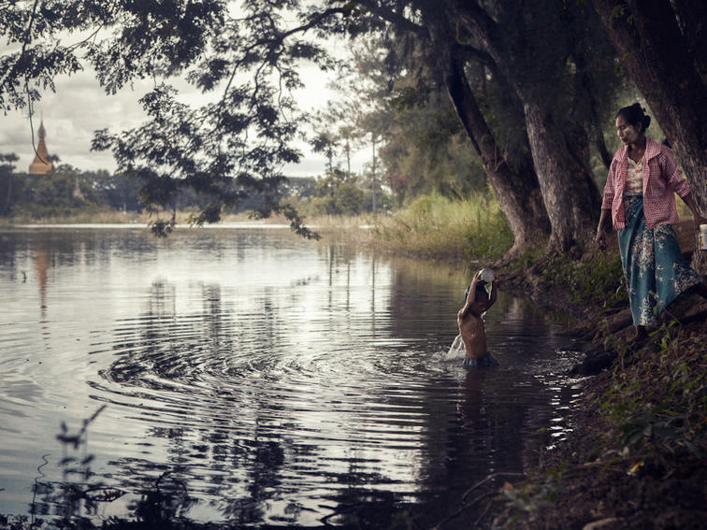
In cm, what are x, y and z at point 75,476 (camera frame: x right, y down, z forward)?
(-162, 123, 523)

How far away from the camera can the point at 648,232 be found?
777cm

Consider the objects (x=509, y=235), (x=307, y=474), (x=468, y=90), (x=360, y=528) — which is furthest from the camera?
(x=509, y=235)

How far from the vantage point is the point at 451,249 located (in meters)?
28.9

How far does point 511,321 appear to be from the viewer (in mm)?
12599

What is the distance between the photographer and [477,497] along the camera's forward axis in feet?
15.2

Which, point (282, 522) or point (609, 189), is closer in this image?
point (282, 522)

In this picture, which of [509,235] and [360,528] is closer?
[360,528]

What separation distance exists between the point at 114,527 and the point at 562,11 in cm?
1157

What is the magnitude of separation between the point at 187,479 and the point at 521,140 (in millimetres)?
13699

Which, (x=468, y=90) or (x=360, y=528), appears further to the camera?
(x=468, y=90)

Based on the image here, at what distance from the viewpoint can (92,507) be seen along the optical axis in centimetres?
466

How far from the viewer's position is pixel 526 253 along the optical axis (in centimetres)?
1891

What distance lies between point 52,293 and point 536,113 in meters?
9.52

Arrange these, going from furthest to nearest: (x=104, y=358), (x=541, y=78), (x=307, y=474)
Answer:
(x=541, y=78), (x=104, y=358), (x=307, y=474)

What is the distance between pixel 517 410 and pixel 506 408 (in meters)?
0.12

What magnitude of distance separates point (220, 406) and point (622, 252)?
3.87 meters

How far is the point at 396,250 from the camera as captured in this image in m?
33.3

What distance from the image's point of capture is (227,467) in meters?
5.39

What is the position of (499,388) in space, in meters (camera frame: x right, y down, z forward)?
(1.28, 1.08, 7.78)

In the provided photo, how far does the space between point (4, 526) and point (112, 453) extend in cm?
132

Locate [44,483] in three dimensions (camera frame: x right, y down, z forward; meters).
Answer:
(-1.75, 1.24, 5.09)

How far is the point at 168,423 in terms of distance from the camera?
6.55 m
